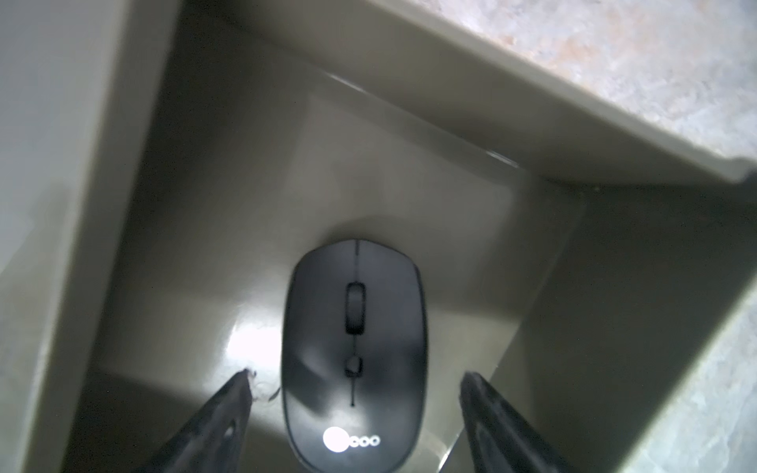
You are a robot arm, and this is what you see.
how far ahead along the gripper direction is the open olive drawer seen at column 389, row 106 Answer: 2.3 inches
In the wrist camera image, what side-to-side and up-down translation aligns the tool tip with the open olive drawer seen at column 389, row 106? Answer: 0.4 inches to the right, 3.3 inches up
